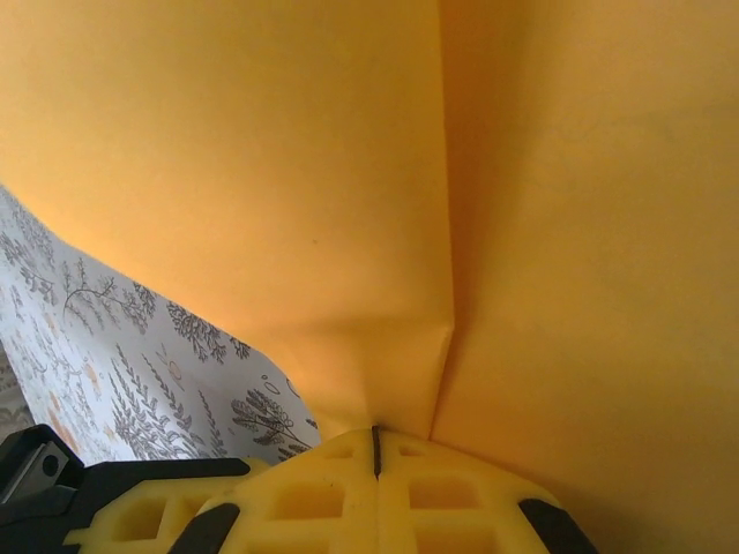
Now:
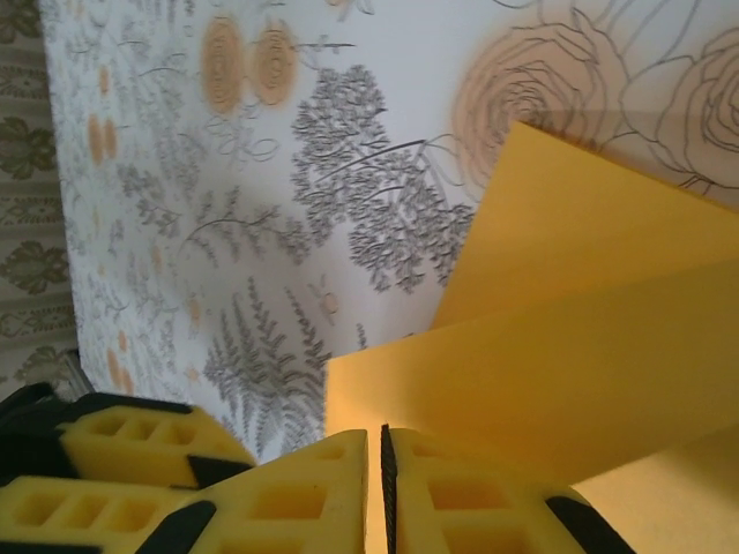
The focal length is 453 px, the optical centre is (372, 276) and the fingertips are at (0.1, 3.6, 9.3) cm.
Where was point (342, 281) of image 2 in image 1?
[175, 350]
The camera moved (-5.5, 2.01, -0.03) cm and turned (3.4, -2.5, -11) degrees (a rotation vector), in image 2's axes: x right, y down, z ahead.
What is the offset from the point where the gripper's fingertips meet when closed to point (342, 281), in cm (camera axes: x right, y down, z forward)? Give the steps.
Same point in image 1: (175, 350)
Lens distortion: small
With the camera's turn undone = (175, 350) rotated by (-3.4, 2.5, 11) degrees = (183, 339)
Parallax in x = 183 − 342 = -159 px
Pixels from centre = 183 − 372 = -189 px
Depth = (focal length × move right − pixels from centre × move ahead) / parallax = (453 × (-5.5) − (-189) × (-0.03)) / (-159) = (-2491.5 − 5.67) / (-159) = -2497.17 / (-159) = 15.7 cm
Right of the camera = (x − centre x) × depth / focal length = (342 − 372) × 15.7 / 453 = -1.0 cm
Down from the camera = (y − centre y) × depth / focal length = (281 − 276) × 15.7 / 453 = 0.2 cm
From the fingertips = (right, down, depth) − fingertips = (-1.0, 0.2, 15.7) − (0.1, 3.6, 9.3) = (-1.1, -3.4, 6.4) cm
Between the fingers? no
